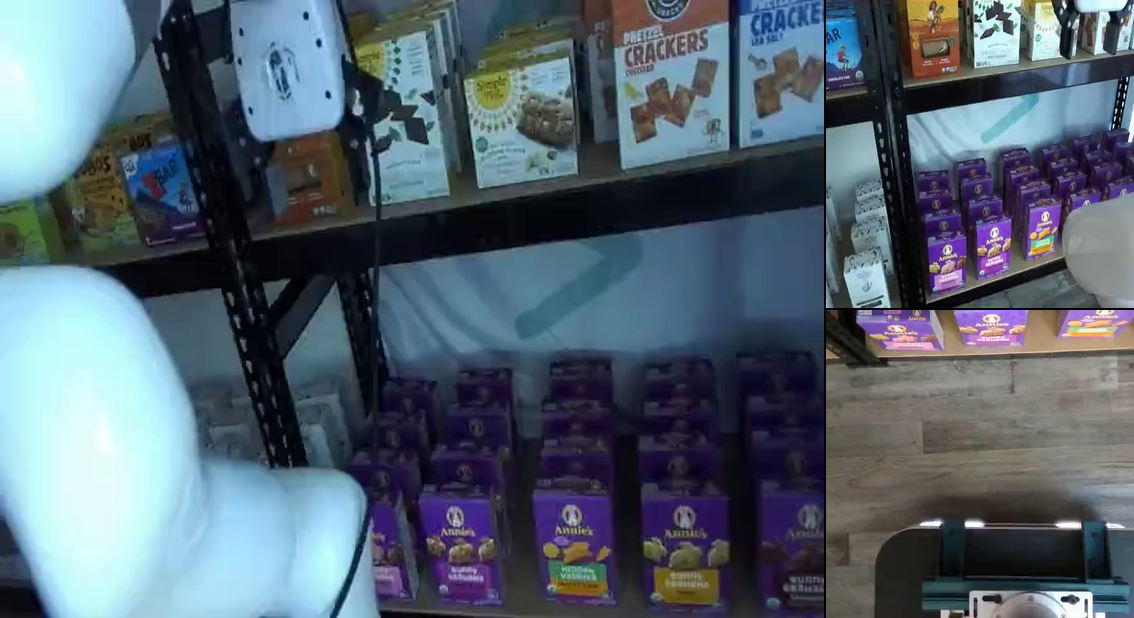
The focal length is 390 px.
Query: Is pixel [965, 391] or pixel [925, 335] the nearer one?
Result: pixel [925, 335]
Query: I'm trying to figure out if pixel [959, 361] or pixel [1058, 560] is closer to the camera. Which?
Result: pixel [1058, 560]
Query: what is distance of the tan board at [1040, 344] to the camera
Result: 92 cm
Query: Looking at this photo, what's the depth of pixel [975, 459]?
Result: 99 cm
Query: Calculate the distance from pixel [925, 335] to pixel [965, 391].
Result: 22 cm
